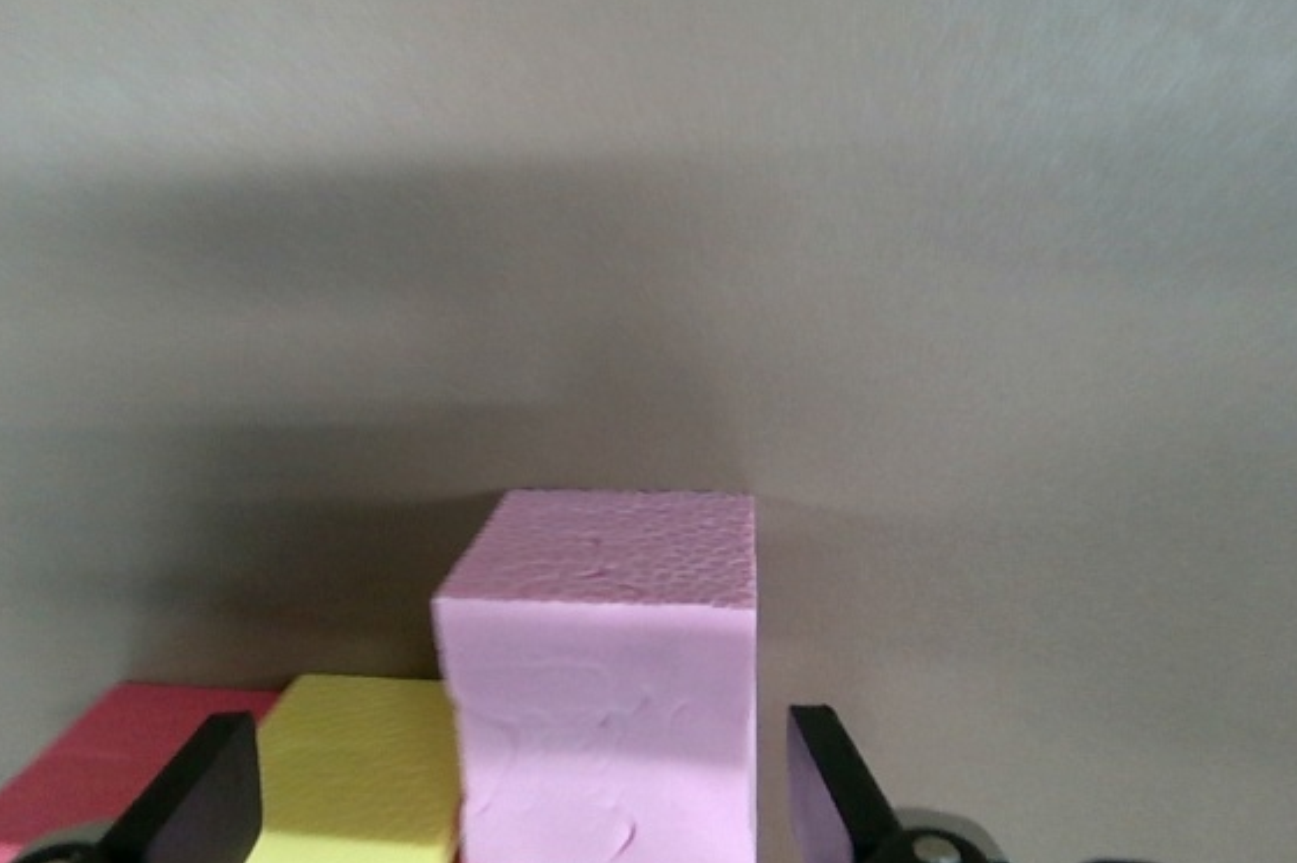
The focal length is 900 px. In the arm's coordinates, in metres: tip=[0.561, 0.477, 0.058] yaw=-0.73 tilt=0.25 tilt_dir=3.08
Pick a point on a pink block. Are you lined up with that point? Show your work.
Pink block: at (602, 685)
Going straight down, the gripper lands at: (524, 724)
Gap right in the picture ~ 0.015 m
Gap up in the picture ~ 0.012 m
Picture right, in the arm's axes = (cos(yaw), sin(yaw)) = (cos(-0.73), sin(-0.73)) = (0.745, -0.667)
Picture up, in the arm's axes = (-sin(yaw), cos(yaw)) = (0.667, 0.745)
Move = gap right * picture right + gap up * picture up = 0.015 * (0.745, -0.667) + 0.012 * (0.667, 0.745) = (0.019, -0.001) m
Goal = tip + move = (0.561, 0.477) + (0.019, -0.001) = (0.580, 0.476) m
Length of the move = sqrt(0.019**2 + (-0.001)**2) = 0.019 m
Lined up (within 0.02 m)? 0.019 < 0.02, so yes
